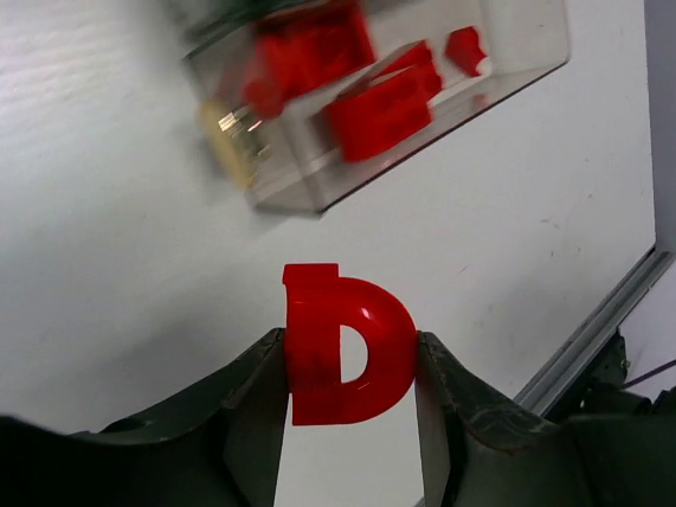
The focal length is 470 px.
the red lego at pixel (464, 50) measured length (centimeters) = 3.3
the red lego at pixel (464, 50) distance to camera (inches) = 12.1
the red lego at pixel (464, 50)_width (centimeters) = 2.2
